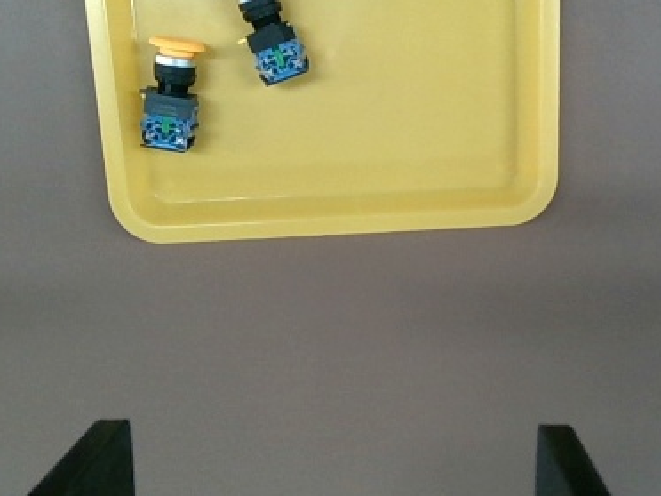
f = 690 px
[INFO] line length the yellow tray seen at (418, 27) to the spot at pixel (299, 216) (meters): 0.17
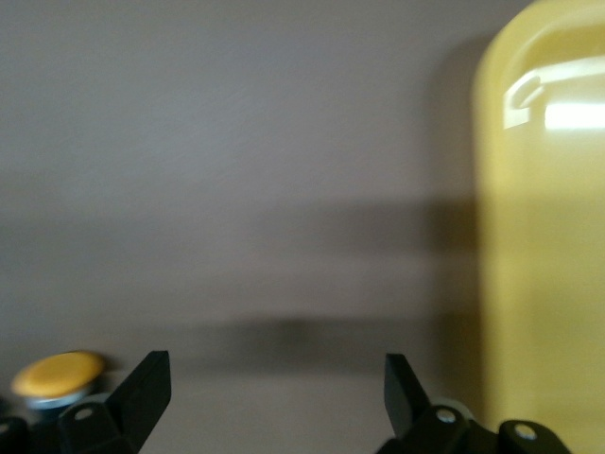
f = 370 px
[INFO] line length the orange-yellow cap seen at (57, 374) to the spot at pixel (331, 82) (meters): 0.23
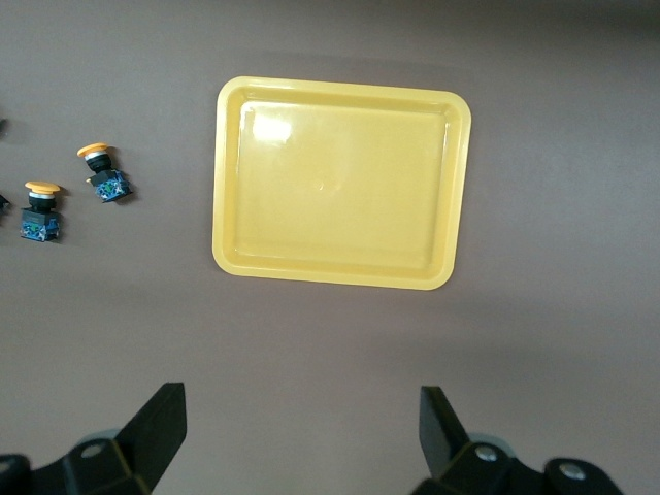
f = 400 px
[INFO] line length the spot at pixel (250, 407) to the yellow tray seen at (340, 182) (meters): 0.37
